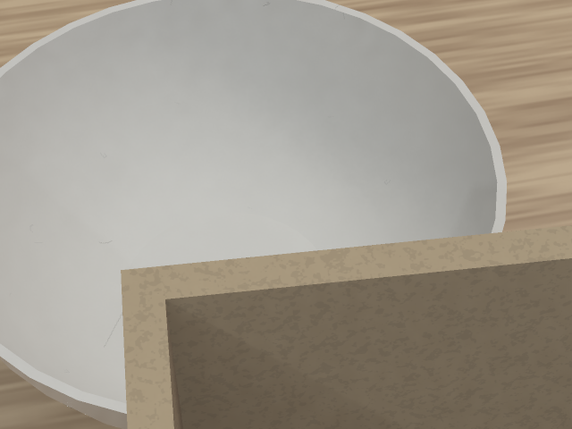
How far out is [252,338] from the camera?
256 millimetres

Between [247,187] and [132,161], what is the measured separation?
1.69 inches

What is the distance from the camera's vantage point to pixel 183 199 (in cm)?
47.8

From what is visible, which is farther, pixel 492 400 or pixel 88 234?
pixel 88 234

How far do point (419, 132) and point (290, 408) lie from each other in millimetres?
192

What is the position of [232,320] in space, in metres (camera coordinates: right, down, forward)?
(-0.010, 0.020, 0.250)

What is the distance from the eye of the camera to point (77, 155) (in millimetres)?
465

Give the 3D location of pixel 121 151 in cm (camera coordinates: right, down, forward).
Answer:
(-6.0, -2.3, 47.3)

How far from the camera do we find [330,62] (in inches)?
18.38

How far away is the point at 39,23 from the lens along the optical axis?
55.2 cm

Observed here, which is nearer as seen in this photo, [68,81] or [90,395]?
[90,395]

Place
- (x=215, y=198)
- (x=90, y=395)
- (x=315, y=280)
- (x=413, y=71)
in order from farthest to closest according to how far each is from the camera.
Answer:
(x=215, y=198), (x=413, y=71), (x=90, y=395), (x=315, y=280)

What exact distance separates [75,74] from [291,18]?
79 mm

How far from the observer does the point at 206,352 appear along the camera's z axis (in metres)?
0.257

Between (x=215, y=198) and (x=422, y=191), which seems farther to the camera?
(x=215, y=198)

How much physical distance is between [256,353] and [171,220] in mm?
218

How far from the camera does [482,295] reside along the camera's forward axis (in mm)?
254

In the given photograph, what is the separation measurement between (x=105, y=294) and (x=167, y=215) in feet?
0.134

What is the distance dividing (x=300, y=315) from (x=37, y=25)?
333mm

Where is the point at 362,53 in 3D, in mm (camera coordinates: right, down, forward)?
(27, -57, 459)

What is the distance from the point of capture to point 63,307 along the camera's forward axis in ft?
1.438

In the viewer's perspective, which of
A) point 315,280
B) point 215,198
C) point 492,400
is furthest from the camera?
point 215,198

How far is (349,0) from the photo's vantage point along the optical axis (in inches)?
21.99
